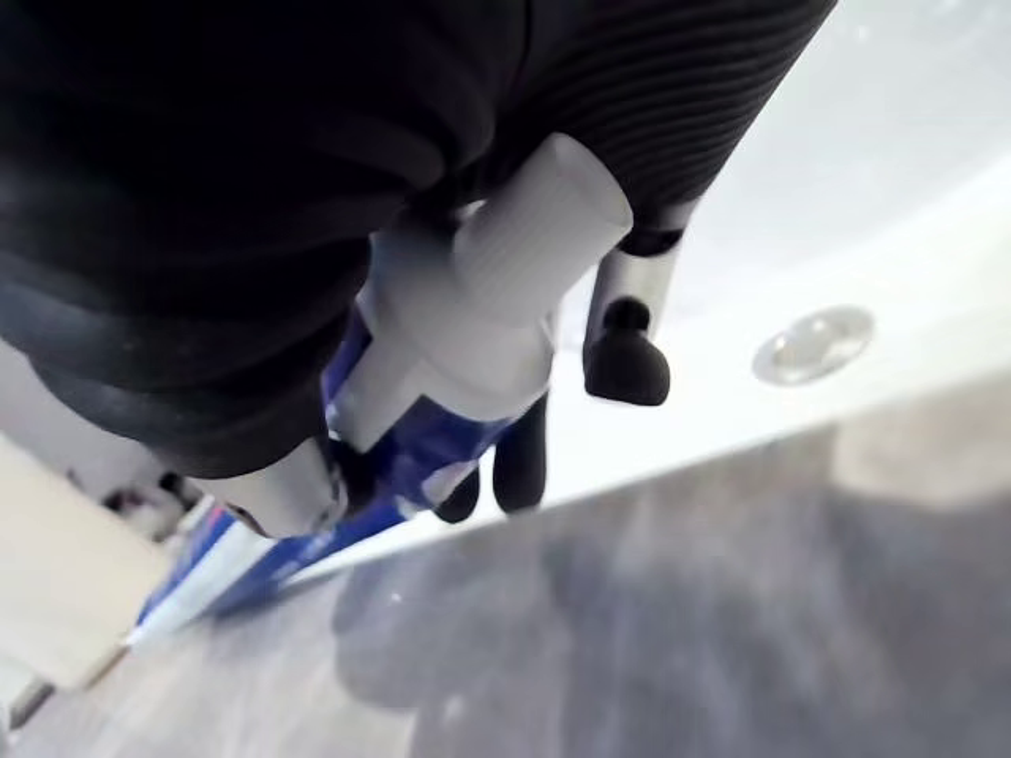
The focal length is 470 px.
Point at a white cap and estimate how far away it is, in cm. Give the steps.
Position in the image: (559, 213)
Opposite edges: (473, 302), (604, 167)
Size in pixels = √((604 − 473)² + (302 − 167)²) = 188 px
Actual size ≈ 3.0 cm
Depth = focal length × actual size ÷ size in pixels = 470 × 3.0 ÷ 188 = 7.5 cm
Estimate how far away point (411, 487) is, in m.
0.11
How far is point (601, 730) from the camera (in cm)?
10.6
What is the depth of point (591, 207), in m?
0.07
